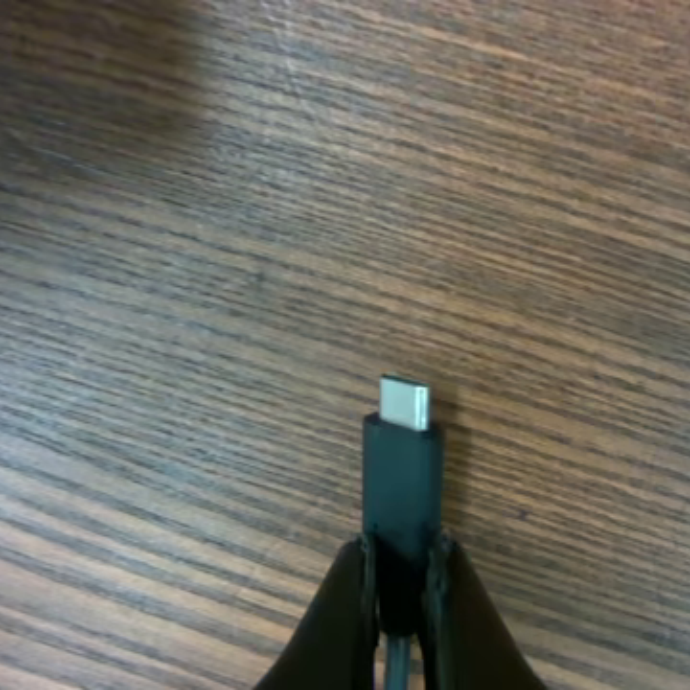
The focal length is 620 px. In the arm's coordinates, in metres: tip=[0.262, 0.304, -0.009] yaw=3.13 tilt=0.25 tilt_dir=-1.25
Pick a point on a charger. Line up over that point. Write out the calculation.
Charger: at (401, 470)
Spot straight below the gripper: (403, 571)
Offset right in the image ≈ 0.000 m
Offset up in the image ≈ 0.017 m
Image right, in the arm's axes = (cos(yaw), sin(yaw)) = (cos(3.13), sin(3.13)) = (-1.000, 0.012)
Image up, in the arm's axes = (-sin(yaw), cos(yaw)) = (-0.012, -1.000)
Move = offset right · image right + offset up · image up = 0.000 · (-1.000, 0.012) + 0.017 · (-0.012, -1.000) = (0.000, -0.017) m
Goal = tip + move = (0.262, 0.304) + (0.000, -0.017) = (0.262, 0.287) m
Distance to move = √(0.000² + (-0.017)²) = 0.017 m
Lined up already (within 0.02 m)? 0.017 < 0.02, so yes
